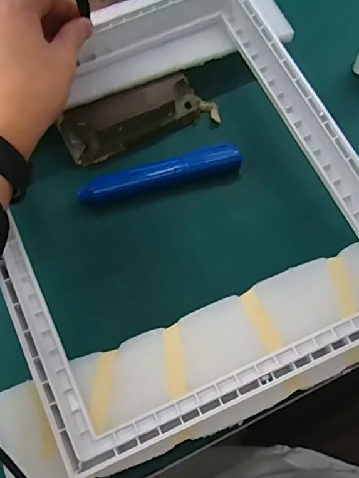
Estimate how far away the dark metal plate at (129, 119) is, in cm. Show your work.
Edges: (67, 150), (214, 101)
True span parallel to the image plane: about 14.0 cm
Apparent span = sqrt((214 - 67)^2 + (150 - 101)^2) = 155 px
Focal length: about 460 px
Depth = focal length * true span / apparent span = 460 * 14.0 / 155 = 41.5 cm
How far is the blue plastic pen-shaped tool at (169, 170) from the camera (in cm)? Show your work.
Edges: (76, 195), (241, 155)
True span parallel to the image plane: about 15.0 cm
Apparent span = sqrt((241 - 76)^2 + (195 - 155)^2) = 170 px
Depth = focal length * true span / apparent span = 460 * 15.0 / 170 = 40.6 cm
